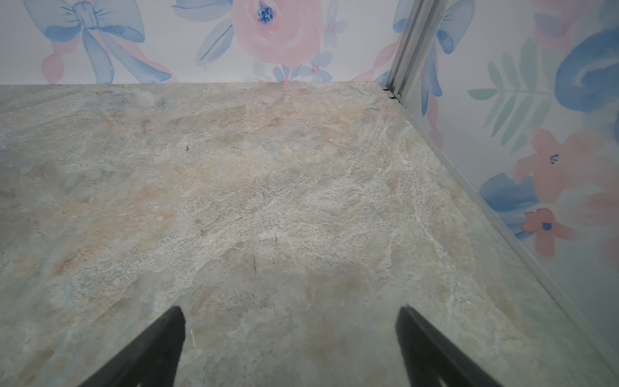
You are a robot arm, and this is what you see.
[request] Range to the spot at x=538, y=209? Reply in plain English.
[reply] In camera coordinates, the spot at x=538, y=209 has a depth of 24.6 cm.
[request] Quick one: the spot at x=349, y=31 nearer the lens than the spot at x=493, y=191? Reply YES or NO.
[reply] NO
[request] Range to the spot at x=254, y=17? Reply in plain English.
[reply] Measured from the camera, the spot at x=254, y=17 is 33.5 cm away.
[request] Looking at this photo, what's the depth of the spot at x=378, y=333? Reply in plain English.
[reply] The depth of the spot at x=378, y=333 is 15.5 cm.
